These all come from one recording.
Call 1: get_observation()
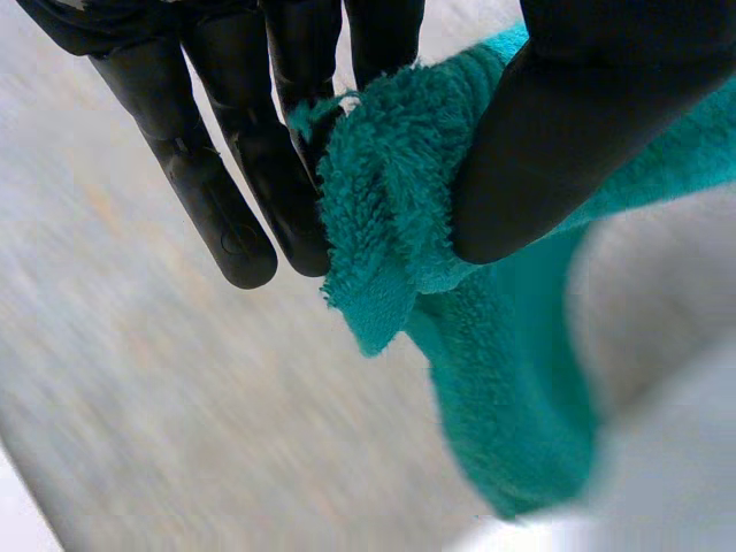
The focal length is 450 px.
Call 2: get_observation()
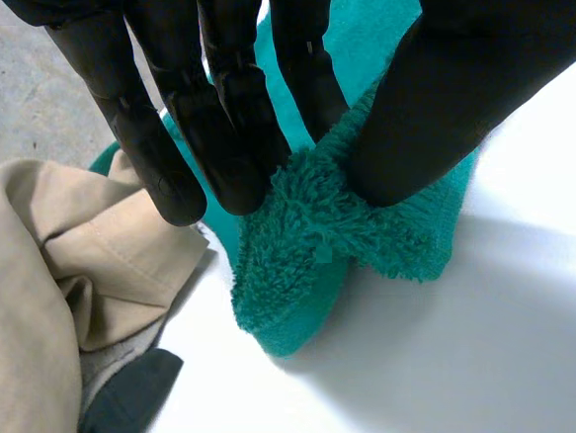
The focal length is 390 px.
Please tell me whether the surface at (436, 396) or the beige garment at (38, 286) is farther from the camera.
The beige garment at (38, 286).
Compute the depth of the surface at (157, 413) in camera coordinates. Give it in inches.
6.6 inches.
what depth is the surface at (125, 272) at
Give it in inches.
7.3 inches.
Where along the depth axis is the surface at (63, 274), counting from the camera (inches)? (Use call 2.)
7.4 inches.
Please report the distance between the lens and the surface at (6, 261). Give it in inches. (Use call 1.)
21.6 inches.
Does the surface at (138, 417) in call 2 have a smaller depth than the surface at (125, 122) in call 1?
Yes.
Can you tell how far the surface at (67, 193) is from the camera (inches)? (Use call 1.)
21.8 inches.
